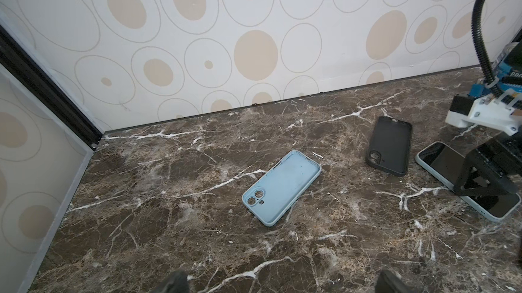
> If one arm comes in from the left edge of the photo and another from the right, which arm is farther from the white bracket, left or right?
left
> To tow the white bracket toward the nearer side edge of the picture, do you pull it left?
no
